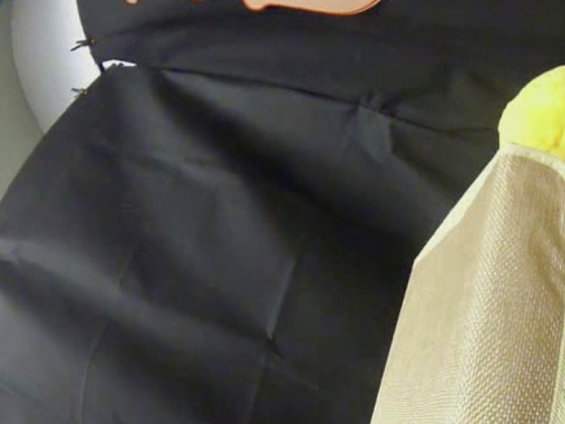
What depth would a depth sensor at the camera report for the point at (349, 118)? Reply in plain English.
It's 1026 mm away.
What depth would a depth sensor at the camera report for the point at (546, 108)? Reply in plain English.
It's 382 mm away.
What depth would a depth sensor at the camera report for the point at (235, 224)? Reply in plain English.
It's 947 mm away.
What depth would a depth sensor at the camera report for the point at (299, 217)? Reply in plain English.
It's 937 mm away.
What depth would a depth sensor at the camera report for the point at (377, 197)? Reply in plain English.
It's 950 mm away.
What depth would a depth sensor at the camera report for the point at (494, 119)? Reply in plain English.
It's 884 mm away.
